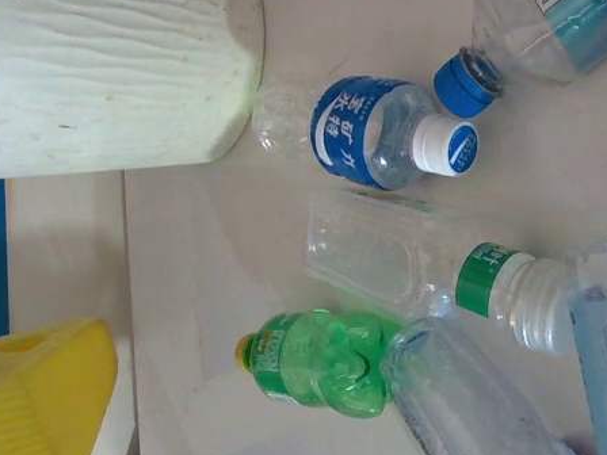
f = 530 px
proximity winner the green label at pixel column 488, row 257 vs the green bottle at pixel column 313, row 359: The green label.
width across the blue-capped bottle at pixel column 377, row 133: 60 mm.
